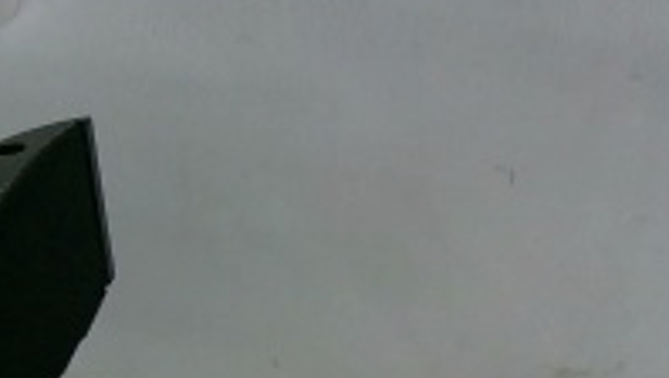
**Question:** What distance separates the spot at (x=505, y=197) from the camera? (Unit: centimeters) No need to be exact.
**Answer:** I'd say 25 cm.

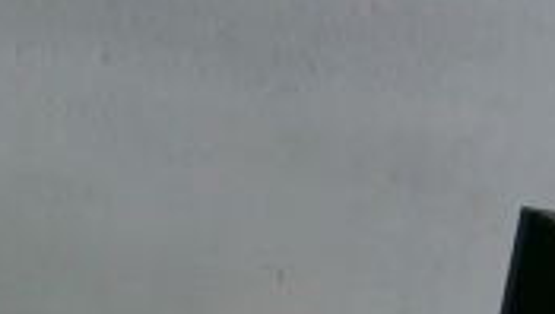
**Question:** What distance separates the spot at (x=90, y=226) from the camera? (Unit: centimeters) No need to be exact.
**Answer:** I'd say 23 cm.

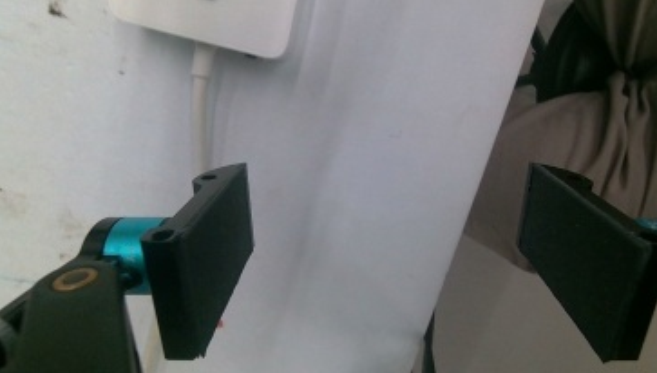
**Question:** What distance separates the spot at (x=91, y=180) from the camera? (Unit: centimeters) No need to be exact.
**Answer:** I'd say 24 cm.

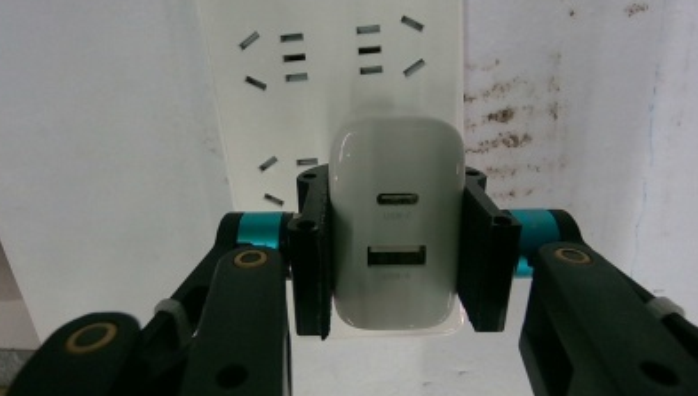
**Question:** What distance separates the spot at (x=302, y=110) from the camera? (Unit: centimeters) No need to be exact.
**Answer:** I'd say 13 cm.

